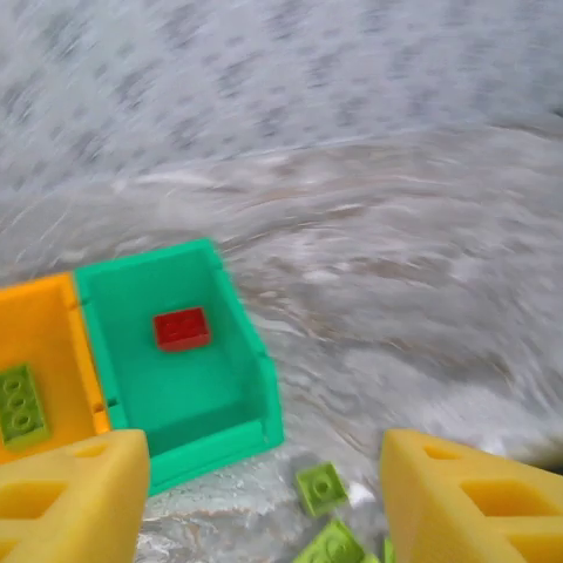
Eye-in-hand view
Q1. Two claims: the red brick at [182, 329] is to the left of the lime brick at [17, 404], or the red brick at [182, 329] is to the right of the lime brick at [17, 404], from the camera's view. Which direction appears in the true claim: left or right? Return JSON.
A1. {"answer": "right"}

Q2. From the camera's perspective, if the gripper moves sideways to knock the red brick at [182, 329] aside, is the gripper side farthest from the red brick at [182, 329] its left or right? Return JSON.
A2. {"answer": "right"}

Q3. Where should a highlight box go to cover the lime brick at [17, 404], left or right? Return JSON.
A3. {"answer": "left"}

